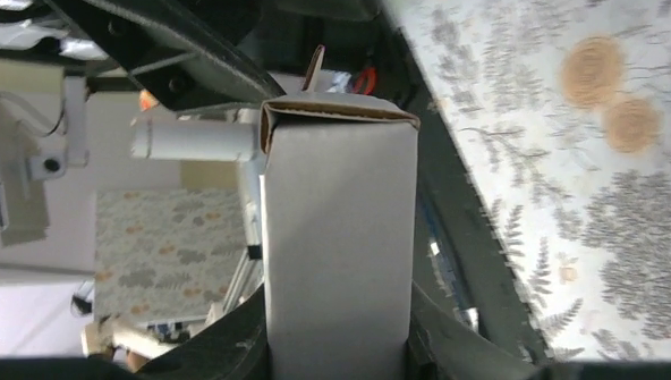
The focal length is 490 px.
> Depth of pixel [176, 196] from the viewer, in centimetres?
That's 246.4 cm.
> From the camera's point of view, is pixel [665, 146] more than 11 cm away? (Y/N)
Y
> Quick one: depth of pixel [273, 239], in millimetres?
Estimated at 84 mm.
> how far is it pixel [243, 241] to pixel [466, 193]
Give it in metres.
About 2.165 m, straight-line.
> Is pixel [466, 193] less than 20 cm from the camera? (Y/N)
N
